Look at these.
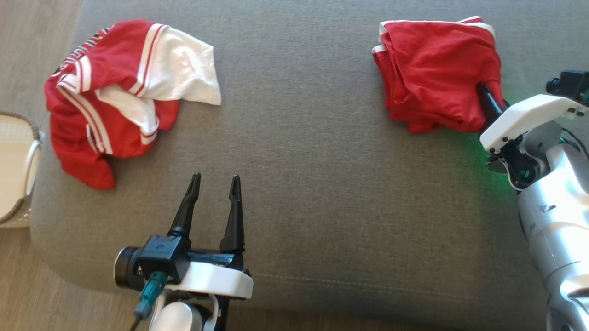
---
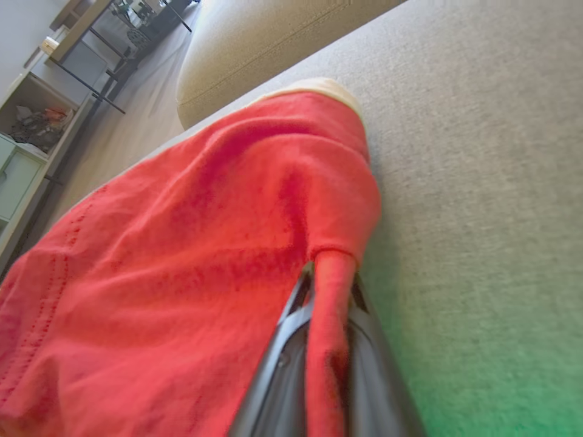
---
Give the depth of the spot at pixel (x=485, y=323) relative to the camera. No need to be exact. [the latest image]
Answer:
Around 8 centimeters.
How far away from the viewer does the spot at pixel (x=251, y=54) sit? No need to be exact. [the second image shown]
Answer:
Around 44 centimeters.
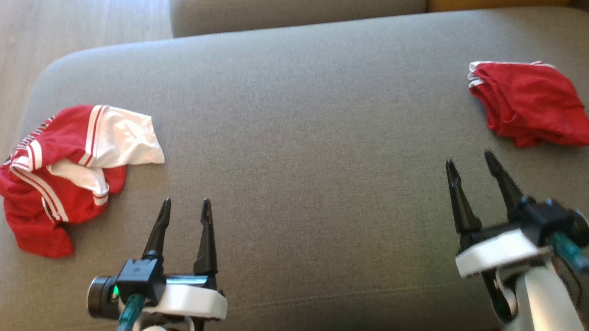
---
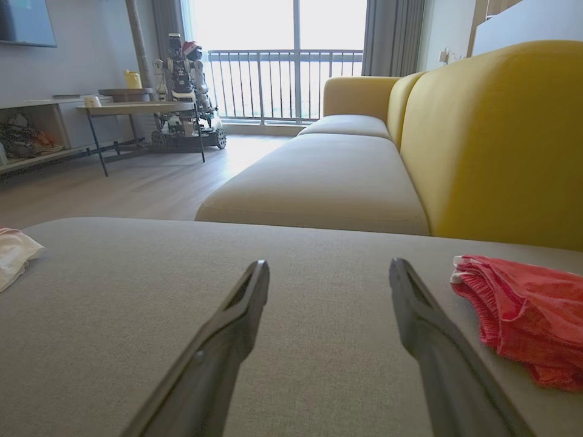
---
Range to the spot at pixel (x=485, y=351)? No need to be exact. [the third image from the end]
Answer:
Around 8 centimeters.
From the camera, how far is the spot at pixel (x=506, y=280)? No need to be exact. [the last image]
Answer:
Around 25 centimeters.
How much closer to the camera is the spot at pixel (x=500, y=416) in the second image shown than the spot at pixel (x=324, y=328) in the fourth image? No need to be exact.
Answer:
21 centimeters.
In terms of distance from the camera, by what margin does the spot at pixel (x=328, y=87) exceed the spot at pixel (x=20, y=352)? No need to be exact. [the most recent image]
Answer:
Around 260 centimeters.
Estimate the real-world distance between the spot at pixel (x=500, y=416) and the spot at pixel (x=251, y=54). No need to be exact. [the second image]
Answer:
Around 48 centimeters.
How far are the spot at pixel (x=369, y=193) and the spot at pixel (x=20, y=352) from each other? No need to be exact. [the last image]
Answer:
Around 66 centimeters.
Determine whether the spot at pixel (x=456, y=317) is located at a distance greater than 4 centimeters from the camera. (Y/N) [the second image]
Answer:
Y.
